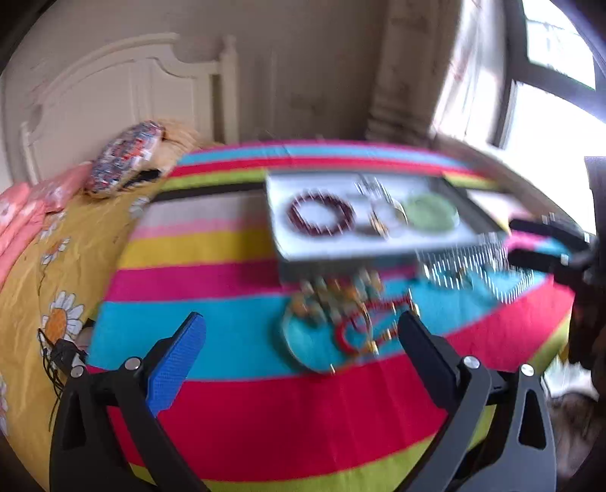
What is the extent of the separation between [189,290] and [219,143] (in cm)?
103.7

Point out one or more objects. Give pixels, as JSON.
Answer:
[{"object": "yellow flowered sheet", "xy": [45, 265]}, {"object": "box", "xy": [364, 250]}, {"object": "window", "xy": [560, 76]}]

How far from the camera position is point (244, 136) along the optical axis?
3.435ft

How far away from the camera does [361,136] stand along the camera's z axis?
3.872ft

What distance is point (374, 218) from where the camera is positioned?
9.67 inches

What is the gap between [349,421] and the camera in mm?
110

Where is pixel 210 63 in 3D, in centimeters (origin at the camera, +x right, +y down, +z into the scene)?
(-41.4, -84.4, 75.1)

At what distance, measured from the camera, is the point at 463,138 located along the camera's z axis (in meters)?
0.64

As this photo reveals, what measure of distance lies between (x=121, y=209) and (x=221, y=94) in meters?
0.69

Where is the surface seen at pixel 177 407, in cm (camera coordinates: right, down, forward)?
(-7.9, 10.1, 10.8)

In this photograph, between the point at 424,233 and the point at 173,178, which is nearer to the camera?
the point at 424,233

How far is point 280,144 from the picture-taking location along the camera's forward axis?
1.645 ft

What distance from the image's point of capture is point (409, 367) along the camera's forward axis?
0.448ft

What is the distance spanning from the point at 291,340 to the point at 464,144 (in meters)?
0.81

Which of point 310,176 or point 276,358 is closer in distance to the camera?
point 276,358

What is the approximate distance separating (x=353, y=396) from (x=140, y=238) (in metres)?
0.27

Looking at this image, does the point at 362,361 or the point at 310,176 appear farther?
the point at 310,176

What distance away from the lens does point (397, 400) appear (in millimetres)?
119
